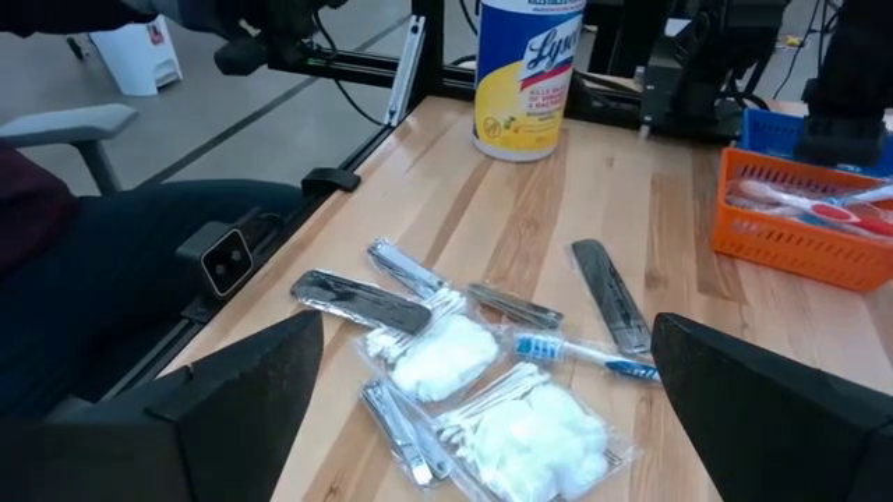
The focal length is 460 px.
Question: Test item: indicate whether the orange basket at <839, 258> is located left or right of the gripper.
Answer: Right, judging by the image.

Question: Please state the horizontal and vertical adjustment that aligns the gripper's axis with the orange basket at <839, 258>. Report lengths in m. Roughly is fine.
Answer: Shift 0.31 m right and 0.08 m down.

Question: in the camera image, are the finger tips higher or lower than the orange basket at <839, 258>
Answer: In the camera image, the finger tips appear lower than the orange basket at <839, 258>.

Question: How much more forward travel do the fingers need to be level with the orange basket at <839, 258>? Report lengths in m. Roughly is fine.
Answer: 0.25 m more.

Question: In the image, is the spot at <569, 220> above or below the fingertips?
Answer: In the image, the spot at <569, 220> is above the fingertips.

